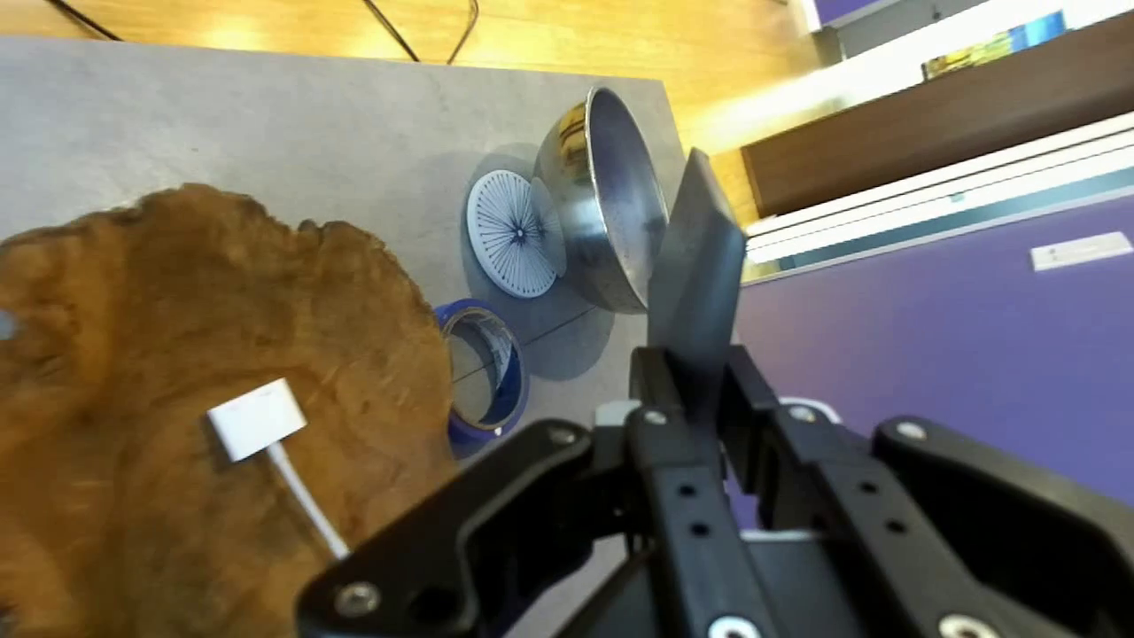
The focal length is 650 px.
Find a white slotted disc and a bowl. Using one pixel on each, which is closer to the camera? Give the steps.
White slotted disc: pixel (506, 227), depth ≈ 50.5 cm
Bowl: pixel (608, 251), depth ≈ 45.9 cm
Comparison: 45.9 < 50.5
Answer: bowl
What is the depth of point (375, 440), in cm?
35.1
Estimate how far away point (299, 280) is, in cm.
32.0
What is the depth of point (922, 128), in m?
2.900
